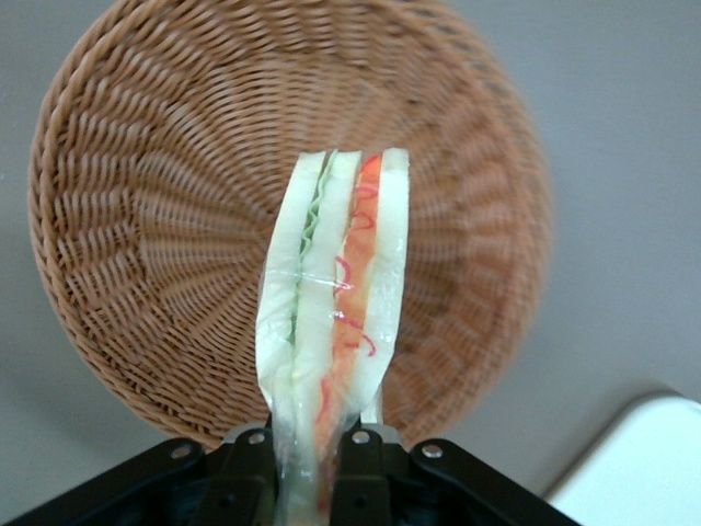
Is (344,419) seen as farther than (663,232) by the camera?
No

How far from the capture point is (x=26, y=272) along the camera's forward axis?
312 millimetres

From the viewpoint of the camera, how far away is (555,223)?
274 millimetres

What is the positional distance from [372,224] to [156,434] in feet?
0.95

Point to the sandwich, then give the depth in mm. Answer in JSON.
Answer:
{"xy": [335, 319], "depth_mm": 138}

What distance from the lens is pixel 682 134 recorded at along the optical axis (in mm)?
256

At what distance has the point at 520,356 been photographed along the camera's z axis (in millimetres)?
300

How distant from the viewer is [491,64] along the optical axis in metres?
0.20

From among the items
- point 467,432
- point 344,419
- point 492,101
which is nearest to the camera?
point 344,419

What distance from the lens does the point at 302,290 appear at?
0.467 ft

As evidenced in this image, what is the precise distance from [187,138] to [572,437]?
34.0 cm

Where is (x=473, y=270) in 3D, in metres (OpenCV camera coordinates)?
(0.074, 0.001, 0.260)

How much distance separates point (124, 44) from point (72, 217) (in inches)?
4.12

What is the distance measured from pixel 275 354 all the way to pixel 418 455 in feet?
0.18

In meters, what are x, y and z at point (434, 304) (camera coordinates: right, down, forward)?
(0.053, 0.023, 0.280)

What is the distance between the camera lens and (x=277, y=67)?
252mm

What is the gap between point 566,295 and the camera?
28.6 cm

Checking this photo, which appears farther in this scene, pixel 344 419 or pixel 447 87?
pixel 447 87
